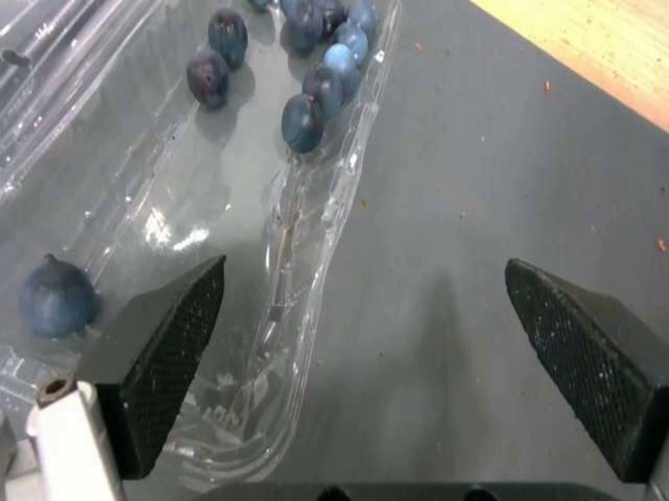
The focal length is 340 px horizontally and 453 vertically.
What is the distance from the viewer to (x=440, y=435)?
0.124 m

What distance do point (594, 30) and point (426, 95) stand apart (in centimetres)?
19.0

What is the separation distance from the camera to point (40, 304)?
11.0cm

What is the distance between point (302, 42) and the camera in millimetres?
191

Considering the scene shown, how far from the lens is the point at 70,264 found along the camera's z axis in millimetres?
117

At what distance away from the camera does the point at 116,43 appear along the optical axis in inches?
6.66

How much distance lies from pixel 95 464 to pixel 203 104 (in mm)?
136

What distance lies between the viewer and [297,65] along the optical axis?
18.8cm

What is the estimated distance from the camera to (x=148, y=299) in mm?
91

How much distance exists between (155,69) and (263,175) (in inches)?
2.88

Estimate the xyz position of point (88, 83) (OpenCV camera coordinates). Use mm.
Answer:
(-117, -61, 156)

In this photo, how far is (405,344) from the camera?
0.135 meters

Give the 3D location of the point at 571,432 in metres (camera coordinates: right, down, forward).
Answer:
(0.094, 0.054, 0.134)

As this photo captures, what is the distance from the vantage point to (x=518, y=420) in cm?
13.2

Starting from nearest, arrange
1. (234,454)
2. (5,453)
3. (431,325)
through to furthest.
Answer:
(5,453)
(234,454)
(431,325)

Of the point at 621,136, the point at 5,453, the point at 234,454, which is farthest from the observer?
the point at 621,136

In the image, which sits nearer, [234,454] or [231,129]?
[234,454]

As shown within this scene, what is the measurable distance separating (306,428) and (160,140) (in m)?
0.115

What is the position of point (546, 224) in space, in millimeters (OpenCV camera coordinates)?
(110, -12, 176)

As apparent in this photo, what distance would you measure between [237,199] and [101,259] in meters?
0.054

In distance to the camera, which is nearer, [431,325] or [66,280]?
[66,280]

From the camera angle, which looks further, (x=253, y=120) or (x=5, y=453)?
(x=253, y=120)

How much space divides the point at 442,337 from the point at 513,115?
0.430ft
